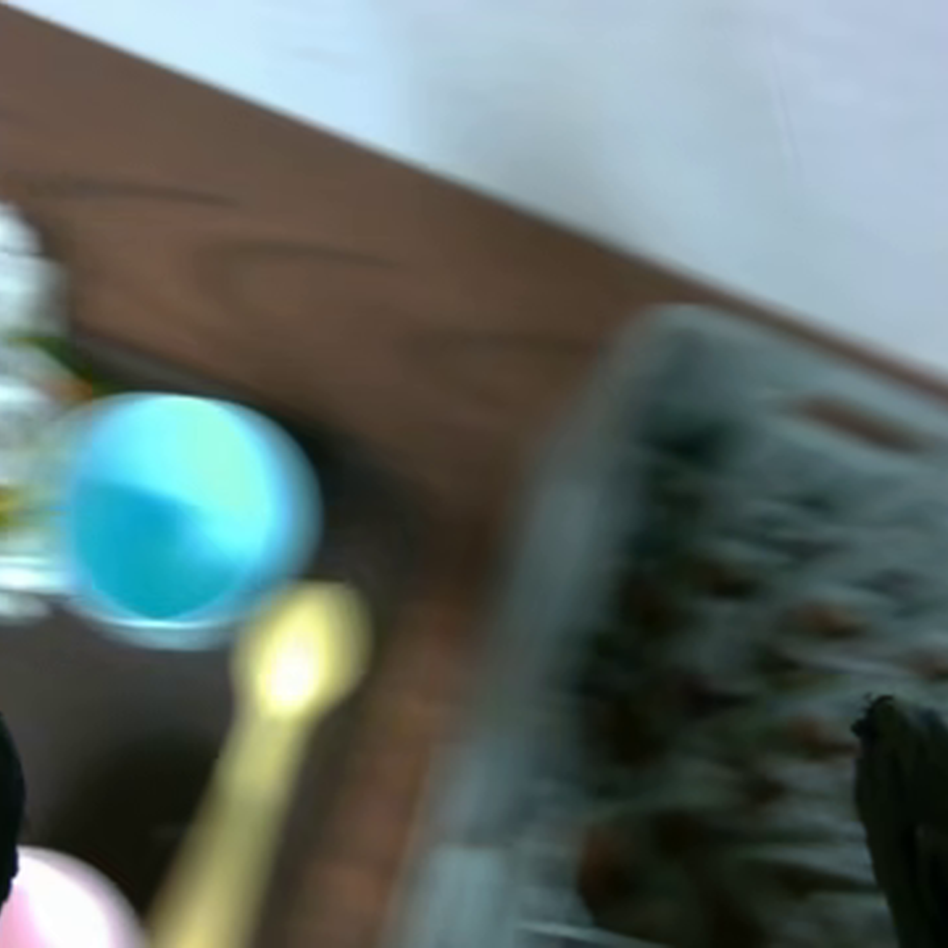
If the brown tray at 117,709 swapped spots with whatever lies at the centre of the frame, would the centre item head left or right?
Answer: Left.
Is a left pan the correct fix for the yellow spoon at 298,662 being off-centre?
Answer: Yes.
